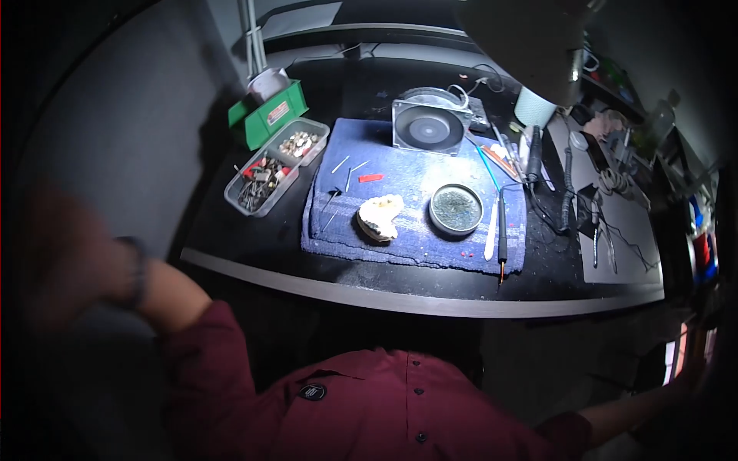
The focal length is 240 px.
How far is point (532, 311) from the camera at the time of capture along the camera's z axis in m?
0.28

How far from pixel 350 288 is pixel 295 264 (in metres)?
0.09

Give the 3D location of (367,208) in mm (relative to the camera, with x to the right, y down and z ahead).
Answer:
(-8, -20, 350)

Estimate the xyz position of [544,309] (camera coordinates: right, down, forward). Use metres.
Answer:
(0.269, 0.137, 0.282)

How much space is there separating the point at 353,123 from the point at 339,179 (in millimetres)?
139

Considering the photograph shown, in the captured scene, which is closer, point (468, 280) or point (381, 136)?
point (468, 280)

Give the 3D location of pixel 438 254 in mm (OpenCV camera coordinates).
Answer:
(94, 46, 331)

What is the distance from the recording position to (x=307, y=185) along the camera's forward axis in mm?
400

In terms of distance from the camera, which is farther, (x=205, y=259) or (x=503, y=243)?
(x=205, y=259)

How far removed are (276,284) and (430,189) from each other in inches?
11.21

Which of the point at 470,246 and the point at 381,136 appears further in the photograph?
the point at 381,136

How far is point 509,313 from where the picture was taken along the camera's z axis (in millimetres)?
287

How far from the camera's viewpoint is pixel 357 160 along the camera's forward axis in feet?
1.36

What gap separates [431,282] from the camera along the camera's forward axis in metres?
0.32

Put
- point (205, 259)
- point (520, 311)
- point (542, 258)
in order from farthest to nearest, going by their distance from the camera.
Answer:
point (205, 259) > point (542, 258) > point (520, 311)

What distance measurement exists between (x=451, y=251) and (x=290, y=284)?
24.2 centimetres

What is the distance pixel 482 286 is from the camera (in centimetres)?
30.9

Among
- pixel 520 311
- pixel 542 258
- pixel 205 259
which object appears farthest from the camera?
pixel 205 259

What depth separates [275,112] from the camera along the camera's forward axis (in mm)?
433

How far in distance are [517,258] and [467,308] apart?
11.3cm

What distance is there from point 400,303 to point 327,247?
0.13 metres

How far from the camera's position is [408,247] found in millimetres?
340

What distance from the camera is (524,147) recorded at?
409 mm
